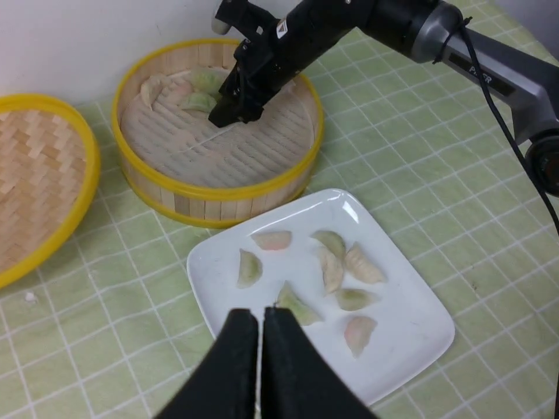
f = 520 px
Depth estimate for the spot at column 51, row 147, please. Somewhere near 60.0 centimetres.
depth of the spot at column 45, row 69 It's 64.2 centimetres away.
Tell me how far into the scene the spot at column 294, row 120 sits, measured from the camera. The spot at column 294, row 120 sits about 68.9 centimetres away.
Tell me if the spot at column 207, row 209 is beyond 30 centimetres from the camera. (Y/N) Y
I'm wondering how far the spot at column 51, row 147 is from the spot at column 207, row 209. My estimate is 19.7 centimetres.
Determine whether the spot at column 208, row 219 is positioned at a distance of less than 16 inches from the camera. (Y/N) N
